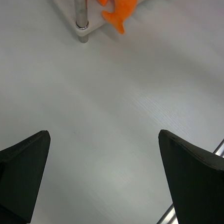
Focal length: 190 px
| the shelf leg at (82,17) lateral displacement from the jaws | left: 43 mm |
| gripper approach offset of the shelf leg at (82,17) | 309 mm |
